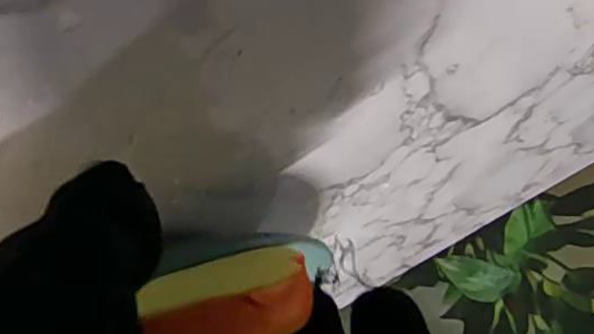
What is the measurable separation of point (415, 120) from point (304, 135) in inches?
2.21

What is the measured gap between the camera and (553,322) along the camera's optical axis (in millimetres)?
661

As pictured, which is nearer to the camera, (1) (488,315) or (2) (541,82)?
(2) (541,82)

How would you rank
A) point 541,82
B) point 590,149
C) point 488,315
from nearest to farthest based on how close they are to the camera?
point 541,82, point 590,149, point 488,315

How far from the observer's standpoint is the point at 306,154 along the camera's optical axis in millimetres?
199

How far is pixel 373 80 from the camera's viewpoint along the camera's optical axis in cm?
17.8

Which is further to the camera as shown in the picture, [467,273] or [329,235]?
[467,273]

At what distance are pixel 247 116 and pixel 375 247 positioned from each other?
233mm

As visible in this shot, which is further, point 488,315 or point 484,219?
point 488,315

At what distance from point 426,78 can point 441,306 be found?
529 millimetres

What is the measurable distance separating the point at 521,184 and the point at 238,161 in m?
0.30

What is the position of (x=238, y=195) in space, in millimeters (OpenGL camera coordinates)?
(-20, -9, -199)

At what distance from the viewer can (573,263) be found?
67.8 centimetres

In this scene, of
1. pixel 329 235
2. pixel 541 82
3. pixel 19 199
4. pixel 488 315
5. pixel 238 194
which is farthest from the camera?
pixel 488 315

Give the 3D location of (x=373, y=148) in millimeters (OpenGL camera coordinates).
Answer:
(26, 7, -228)

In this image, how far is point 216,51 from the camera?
125 mm

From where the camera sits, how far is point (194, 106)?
0.454ft

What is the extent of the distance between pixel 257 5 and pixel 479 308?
617 millimetres

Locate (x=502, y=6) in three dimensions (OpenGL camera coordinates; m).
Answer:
(0.056, 0.045, -0.182)

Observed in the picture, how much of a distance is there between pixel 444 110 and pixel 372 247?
15.1 cm

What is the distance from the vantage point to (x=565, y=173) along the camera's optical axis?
47.8 centimetres

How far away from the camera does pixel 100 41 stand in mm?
104

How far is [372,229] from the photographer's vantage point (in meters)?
0.33
